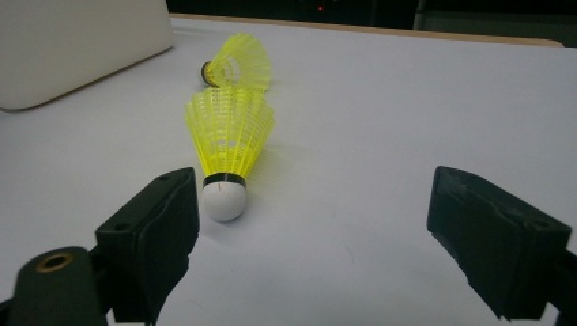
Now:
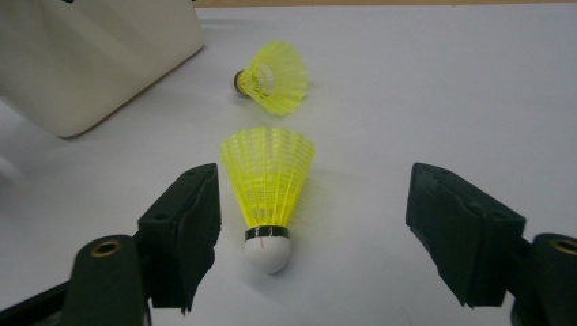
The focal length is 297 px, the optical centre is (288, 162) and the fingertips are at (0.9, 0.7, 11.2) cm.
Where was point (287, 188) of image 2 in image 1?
[247, 143]
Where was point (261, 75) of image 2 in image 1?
[228, 67]
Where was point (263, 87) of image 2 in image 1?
[229, 80]
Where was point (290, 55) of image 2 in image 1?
[257, 49]
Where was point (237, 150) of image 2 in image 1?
[203, 106]
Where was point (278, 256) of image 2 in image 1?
[235, 200]
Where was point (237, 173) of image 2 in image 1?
[200, 126]
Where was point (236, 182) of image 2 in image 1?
[198, 136]
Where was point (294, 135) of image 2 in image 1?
[257, 98]
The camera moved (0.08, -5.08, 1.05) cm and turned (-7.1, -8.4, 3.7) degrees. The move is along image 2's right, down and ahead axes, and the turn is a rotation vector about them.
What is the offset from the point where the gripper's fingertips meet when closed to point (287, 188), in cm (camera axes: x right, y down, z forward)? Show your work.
In image 1: (247, 143)
Lens distortion: small
Corrected for the turn = (247, 143) rotated by (7.1, 8.4, -3.7) degrees = (288, 107)
Disparity in y = 107 − 188 = -81 px
Pixels from centre = 107 − 162 = -55 px
Depth = (focal length × move down − pixels from centre × move ahead) / disparity = (297 × (-5.08) − (-55) × 1.05) / (-81) = (-1508.76 − (-57.75)) / (-81) = -1451.01 / (-81) = 17.9 cm
Right of the camera = (x − centre x) × depth / focal length = (287 − 288) × 17.9 / 297 = -0.1 cm
Down from the camera = (y − centre y) × depth / focal length = (188 − 162) × 17.9 / 297 = 1.6 cm
Offset = (right, down, depth) − fingertips = (-0.1, 1.6, 17.9) − (0.9, 0.7, 11.2) = (-1.0, 0.9, 6.7) cm
Between the fingers? no
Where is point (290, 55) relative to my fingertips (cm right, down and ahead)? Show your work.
In image 1: (257, 49)
Lens distortion: small
Corrected for the turn = (257, 49) rotated by (7.1, 8.4, -3.7) degrees = (291, 6)
Disparity in y = 6 − 55 = -49 px
Pixels from centre = 6 − 162 = -156 px
Depth = (focal length × move down − pixels from centre × move ahead) / disparity = (297 × (-5.08) − (-156) × 1.05) / (-49) = (-1508.76 − (-163.8)) / (-49) = -1344.96 / (-49) = 27.4 cm
Right of the camera ≈ 0.2 cm
Down from the camera ≈ -10.0 cm
Offset = (right, down, depth) − fingertips = (0.2, -10.0, 27.4) − (0.9, 0.7, 11.2) = (-0.7, -10.7, 16.2) cm
Between the fingers? no
